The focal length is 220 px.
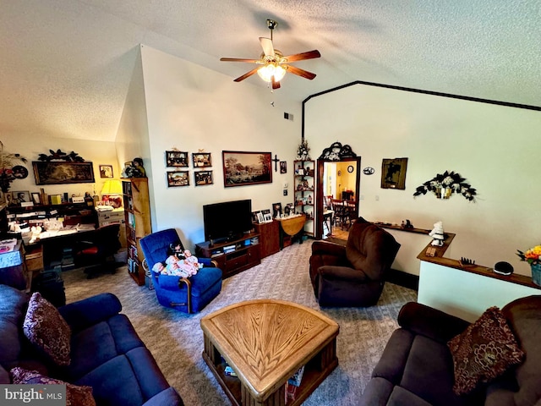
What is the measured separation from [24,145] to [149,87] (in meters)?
3.25

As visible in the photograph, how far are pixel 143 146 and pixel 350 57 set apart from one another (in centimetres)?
334

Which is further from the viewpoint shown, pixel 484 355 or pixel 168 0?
pixel 168 0

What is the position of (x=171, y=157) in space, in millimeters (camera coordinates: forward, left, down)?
(3404, 1530, -697)

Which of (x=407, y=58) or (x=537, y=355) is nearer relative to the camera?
(x=537, y=355)

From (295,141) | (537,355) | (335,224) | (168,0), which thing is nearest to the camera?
(537,355)

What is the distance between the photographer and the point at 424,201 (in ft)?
12.6

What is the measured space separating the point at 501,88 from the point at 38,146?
24.5 feet

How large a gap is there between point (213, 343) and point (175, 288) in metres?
1.16

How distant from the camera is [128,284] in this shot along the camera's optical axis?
3.56 metres

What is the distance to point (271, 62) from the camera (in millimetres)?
2383

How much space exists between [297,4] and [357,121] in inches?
117

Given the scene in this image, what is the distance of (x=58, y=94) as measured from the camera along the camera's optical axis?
11.4ft

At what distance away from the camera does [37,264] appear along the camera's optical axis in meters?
2.70

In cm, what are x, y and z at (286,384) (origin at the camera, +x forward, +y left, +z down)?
(166, -12, 136)

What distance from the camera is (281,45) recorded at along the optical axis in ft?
10.1

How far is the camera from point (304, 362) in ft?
5.12

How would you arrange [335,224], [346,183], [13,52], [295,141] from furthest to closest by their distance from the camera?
[346,183] → [335,224] → [295,141] → [13,52]

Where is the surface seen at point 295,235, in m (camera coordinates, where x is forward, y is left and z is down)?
(5.51, -0.62, 0.81)

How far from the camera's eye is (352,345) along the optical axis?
2.25m

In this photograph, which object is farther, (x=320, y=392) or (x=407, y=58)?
(x=407, y=58)

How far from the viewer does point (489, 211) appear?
330cm

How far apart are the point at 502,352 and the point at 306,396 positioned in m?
1.29
